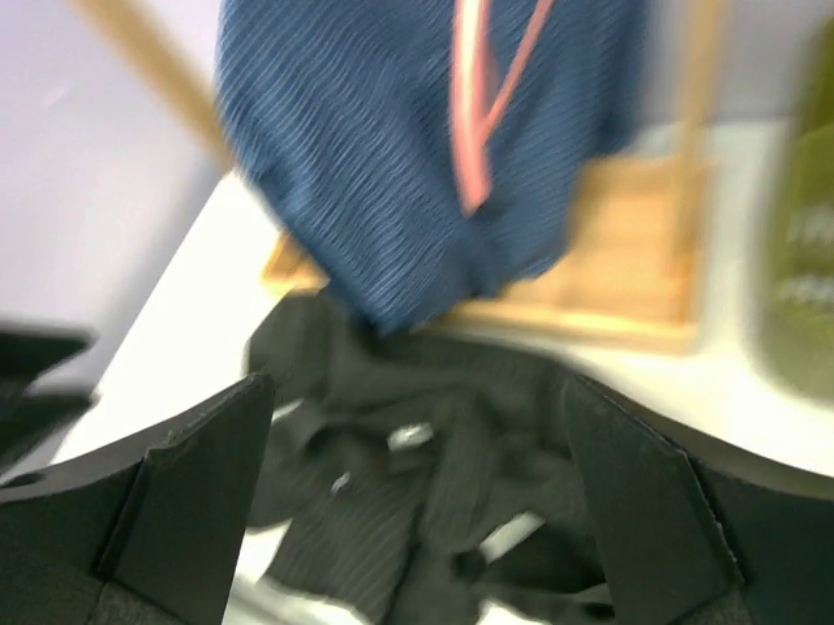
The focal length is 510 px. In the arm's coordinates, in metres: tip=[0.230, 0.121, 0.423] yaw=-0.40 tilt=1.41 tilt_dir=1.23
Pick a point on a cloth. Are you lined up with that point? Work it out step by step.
Cloth: at (334, 85)
Going straight down, the gripper lands at: (566, 538)
Error right in the image ≈ -0.076 m
Error up in the image ≈ 0.238 m
Image right, in the arm's axes = (cos(yaw), sin(yaw)) = (cos(-0.40), sin(-0.40)) = (0.921, -0.389)
Image up, in the arm's axes = (-sin(yaw), cos(yaw)) = (0.389, 0.921)
Move = error right × image right + error up × image up = -0.076 × (0.921, -0.389) + 0.238 × (0.389, 0.921) = (0.023, 0.249) m
Goal = tip + move = (0.230, 0.121) + (0.023, 0.249) = (0.253, 0.370) m
Distance to move = √(0.023² + 0.249²) = 0.250 m
Lined up (within 0.02 m)? 0.250 ≥ 0.02, so no
